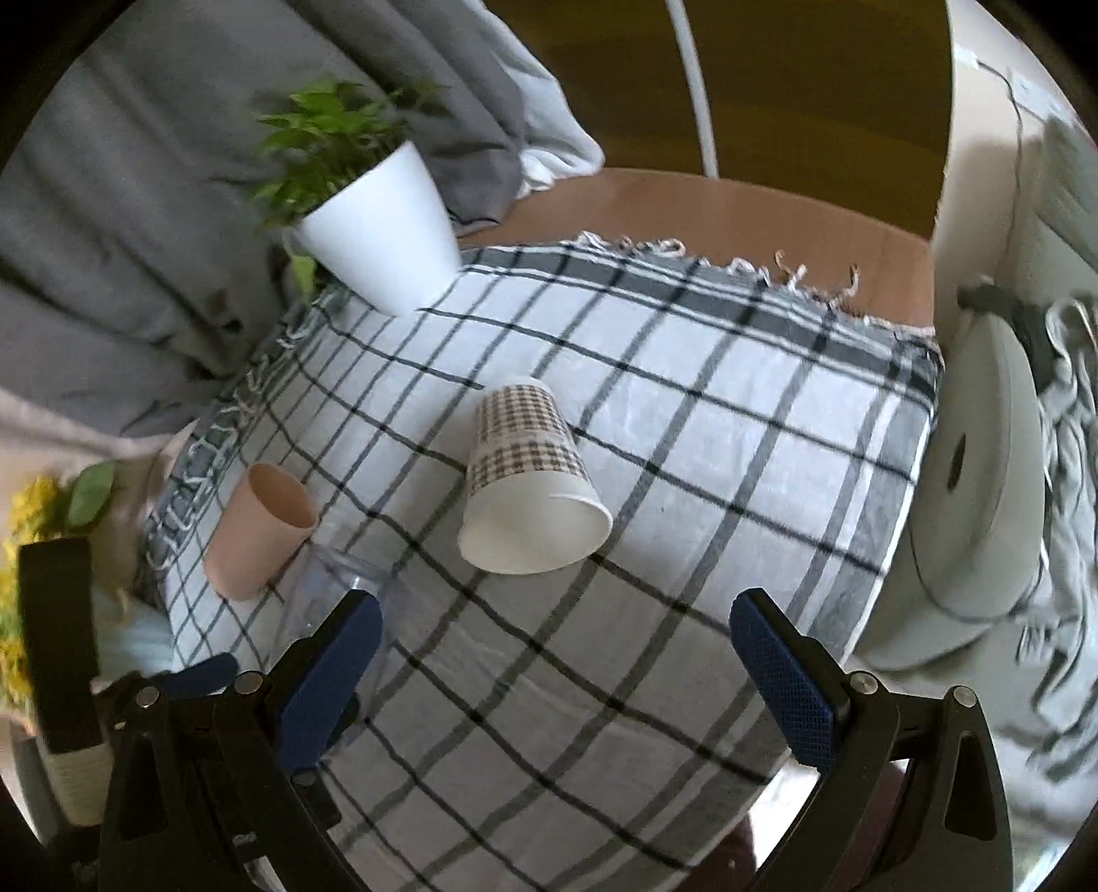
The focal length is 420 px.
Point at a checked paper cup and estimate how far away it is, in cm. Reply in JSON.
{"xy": [535, 515], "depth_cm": 18.4}
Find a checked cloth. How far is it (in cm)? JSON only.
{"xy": [569, 729], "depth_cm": 18.3}
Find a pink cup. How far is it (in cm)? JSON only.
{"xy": [268, 519], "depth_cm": 24.7}
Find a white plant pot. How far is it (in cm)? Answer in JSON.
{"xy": [383, 237], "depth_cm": 30.2}
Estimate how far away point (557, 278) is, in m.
0.33
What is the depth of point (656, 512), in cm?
22.0
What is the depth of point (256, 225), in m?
0.33
